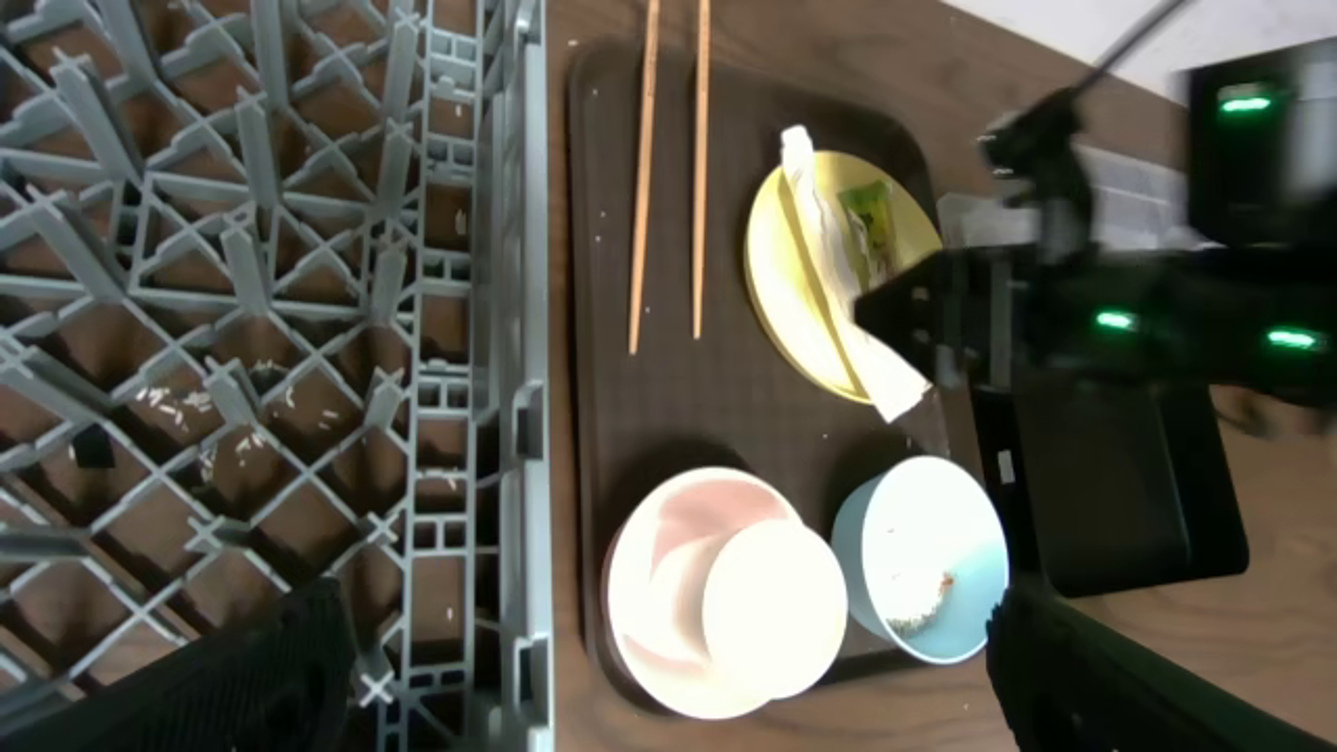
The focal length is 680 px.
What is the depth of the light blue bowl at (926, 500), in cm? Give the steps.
Actual size ≈ 12.2 cm
Opposite edges: (896, 465), (952, 660)
Size in the image = √((952 - 896)² + (660 - 465)²) = 203 px
Distance from the camera = focal length × actual size / size in the image = 680 × 12.2 / 203 = 40.9 cm
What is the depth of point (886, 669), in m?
0.42
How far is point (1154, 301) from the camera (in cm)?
27.2
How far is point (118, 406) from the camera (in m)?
0.28
